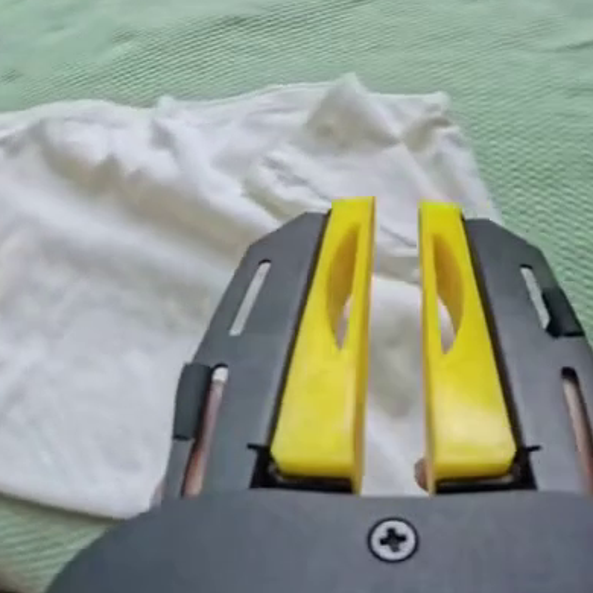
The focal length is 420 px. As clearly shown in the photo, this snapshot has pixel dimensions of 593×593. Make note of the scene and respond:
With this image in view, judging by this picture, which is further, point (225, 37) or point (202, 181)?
point (225, 37)

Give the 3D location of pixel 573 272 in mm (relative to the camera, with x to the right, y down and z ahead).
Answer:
(196, -11, 258)

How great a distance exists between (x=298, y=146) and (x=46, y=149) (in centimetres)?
24.8

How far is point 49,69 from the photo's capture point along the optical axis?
404mm

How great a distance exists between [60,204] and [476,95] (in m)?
0.379

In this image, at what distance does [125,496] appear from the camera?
0.258 metres

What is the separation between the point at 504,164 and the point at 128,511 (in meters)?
0.366

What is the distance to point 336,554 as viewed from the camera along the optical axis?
5.1 centimetres

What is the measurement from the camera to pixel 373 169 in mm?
303

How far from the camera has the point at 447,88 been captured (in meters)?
0.329

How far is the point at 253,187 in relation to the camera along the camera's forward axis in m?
0.317

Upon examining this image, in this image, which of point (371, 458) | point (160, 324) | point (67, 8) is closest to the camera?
point (371, 458)

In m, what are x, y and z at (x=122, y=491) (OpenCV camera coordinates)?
(-0.116, 0.127, 0.259)

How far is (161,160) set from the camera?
0.340 meters

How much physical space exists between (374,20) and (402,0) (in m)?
0.051

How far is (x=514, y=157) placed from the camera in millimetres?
294

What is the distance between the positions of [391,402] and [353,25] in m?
0.369

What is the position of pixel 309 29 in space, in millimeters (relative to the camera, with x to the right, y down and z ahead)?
(2, -271, 384)

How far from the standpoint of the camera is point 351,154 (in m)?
0.312

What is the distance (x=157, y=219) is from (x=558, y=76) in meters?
0.393

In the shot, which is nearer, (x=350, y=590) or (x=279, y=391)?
(x=350, y=590)

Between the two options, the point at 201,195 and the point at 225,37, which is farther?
the point at 225,37

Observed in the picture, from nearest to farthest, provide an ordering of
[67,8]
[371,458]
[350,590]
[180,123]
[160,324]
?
[350,590] < [371,458] < [160,324] < [180,123] < [67,8]
